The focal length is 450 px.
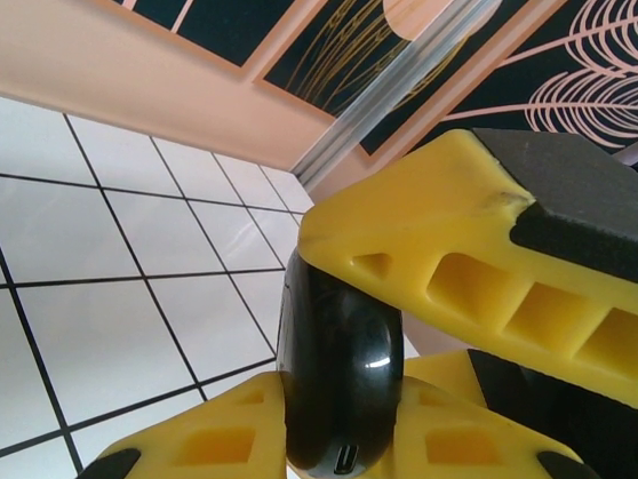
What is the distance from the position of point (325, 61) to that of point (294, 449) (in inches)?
25.12

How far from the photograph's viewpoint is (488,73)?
0.690 metres

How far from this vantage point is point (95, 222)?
37.8cm

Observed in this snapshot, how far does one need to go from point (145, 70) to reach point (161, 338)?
1.006 ft

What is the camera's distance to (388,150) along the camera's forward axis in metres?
0.775

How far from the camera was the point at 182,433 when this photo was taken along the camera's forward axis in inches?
2.71

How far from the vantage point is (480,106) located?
69.6cm

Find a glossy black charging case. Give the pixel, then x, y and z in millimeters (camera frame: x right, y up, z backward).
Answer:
(340, 359), at (3, -19, -73)

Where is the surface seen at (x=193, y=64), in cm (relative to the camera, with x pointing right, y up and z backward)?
(-14.5, 20.3, -52.4)

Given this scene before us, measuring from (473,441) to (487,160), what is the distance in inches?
1.73

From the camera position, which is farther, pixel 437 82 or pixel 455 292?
pixel 437 82

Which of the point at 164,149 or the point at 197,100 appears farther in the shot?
the point at 197,100

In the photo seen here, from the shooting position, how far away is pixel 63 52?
42.9 cm

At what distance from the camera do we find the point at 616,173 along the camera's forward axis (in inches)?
3.03

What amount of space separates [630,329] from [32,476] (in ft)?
0.901

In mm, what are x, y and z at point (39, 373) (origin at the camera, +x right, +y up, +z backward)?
(-163, -78, -268)

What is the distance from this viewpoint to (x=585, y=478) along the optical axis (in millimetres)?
56
